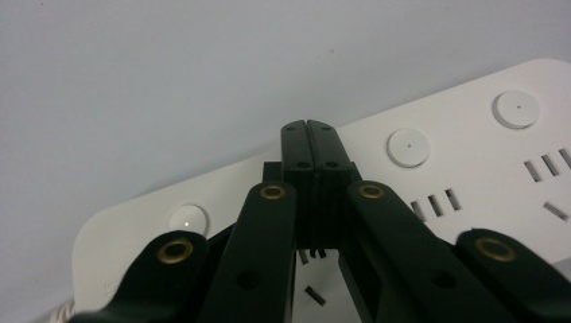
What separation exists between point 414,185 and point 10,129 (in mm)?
217

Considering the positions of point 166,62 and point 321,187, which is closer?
point 321,187

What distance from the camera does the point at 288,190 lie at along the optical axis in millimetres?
77

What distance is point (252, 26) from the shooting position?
171 millimetres

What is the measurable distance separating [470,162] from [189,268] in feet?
0.34

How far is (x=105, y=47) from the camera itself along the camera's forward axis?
178mm

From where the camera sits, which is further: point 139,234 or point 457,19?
point 457,19

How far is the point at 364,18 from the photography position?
0.17m

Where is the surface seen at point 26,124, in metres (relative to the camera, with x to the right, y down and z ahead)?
(-0.150, -0.022, 0.168)

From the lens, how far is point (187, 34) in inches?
6.84

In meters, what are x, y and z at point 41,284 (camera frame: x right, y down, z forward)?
(-0.117, 0.059, 0.139)

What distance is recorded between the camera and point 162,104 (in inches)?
6.35

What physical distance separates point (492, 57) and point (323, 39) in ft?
0.29

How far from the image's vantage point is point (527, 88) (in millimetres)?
113

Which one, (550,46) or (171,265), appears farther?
(550,46)

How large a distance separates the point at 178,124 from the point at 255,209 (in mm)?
105

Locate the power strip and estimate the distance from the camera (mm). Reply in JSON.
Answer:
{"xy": [465, 162], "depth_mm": 108}

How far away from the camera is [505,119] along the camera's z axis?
108mm
